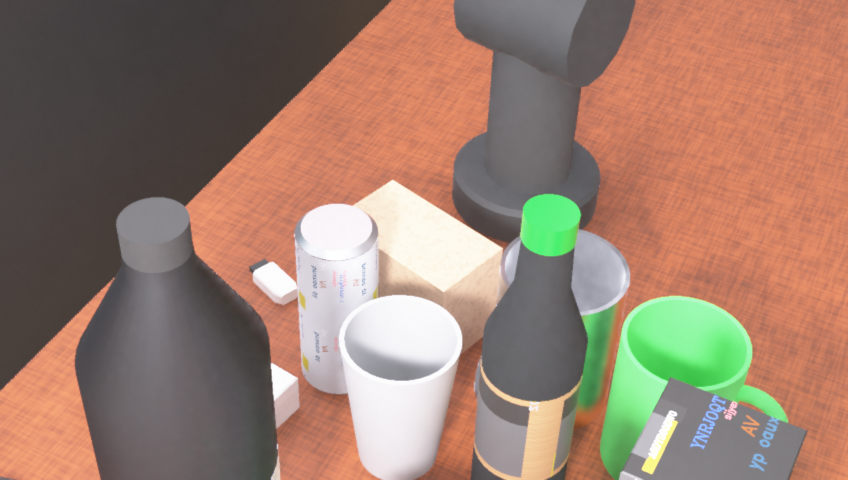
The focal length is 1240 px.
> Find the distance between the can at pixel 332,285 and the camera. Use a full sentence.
From the lens, the can at pixel 332,285 is about 77.9 centimetres away.
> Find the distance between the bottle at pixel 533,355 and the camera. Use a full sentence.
The distance from the camera to the bottle at pixel 533,355 is 68.4 centimetres.
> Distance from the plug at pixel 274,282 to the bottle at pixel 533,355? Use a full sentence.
The straight-line distance between the bottle at pixel 533,355 and the plug at pixel 274,282 is 29.0 centimetres.
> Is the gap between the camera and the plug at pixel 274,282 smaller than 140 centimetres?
yes
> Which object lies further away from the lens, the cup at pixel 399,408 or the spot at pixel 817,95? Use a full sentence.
Looking at the cup at pixel 399,408 and the spot at pixel 817,95, the one further back is the spot at pixel 817,95.
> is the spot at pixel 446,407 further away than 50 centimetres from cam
yes
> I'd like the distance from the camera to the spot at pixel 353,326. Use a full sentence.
The scene depth at the spot at pixel 353,326 is 76.5 centimetres.
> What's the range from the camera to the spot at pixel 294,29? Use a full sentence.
Along the camera's viewing axis, the spot at pixel 294,29 is 157.6 centimetres out.
